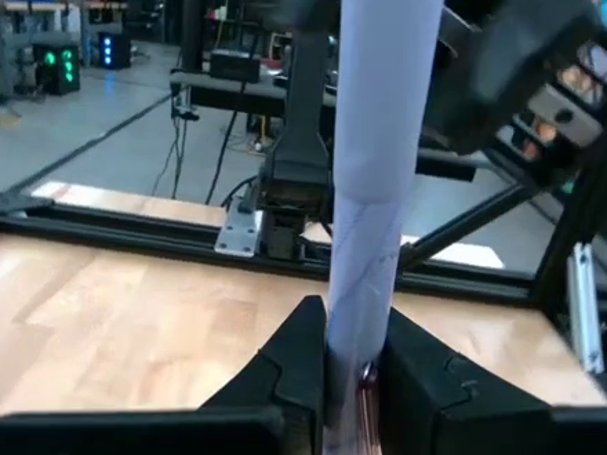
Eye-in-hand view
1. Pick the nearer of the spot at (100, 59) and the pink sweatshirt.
not in this picture
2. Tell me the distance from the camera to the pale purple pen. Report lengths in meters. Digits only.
0.067
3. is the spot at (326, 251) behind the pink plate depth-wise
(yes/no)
not in this picture
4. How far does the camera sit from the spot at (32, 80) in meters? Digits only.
4.159
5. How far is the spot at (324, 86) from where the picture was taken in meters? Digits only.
0.520
